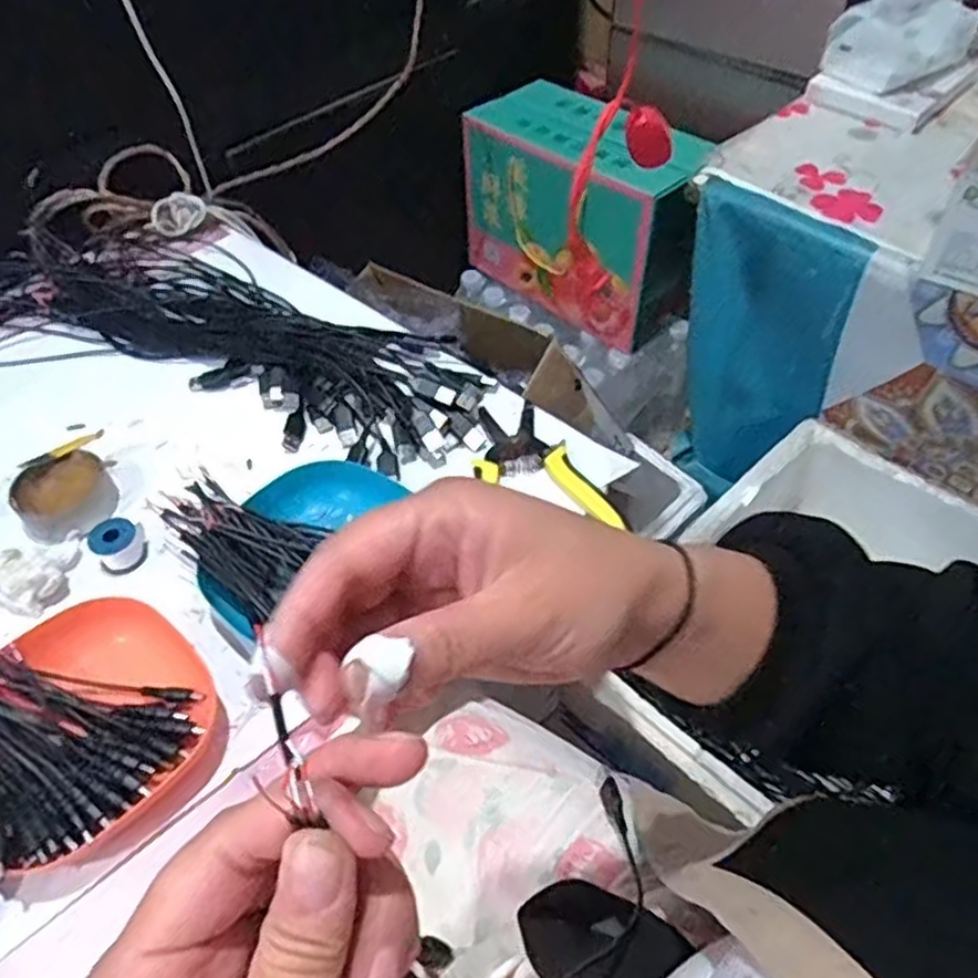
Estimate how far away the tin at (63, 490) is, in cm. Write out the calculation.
Endpoints: (17, 515), (107, 465)
Real span ≈ 7.4 cm
Span in pixels = √((107 − 17)² + (515 − 465)²) = 103 px
Focal length ≈ 770 px
Depth = focal length × real span / span in pixels = 770 × 7.4 / 103 = 55.3 cm
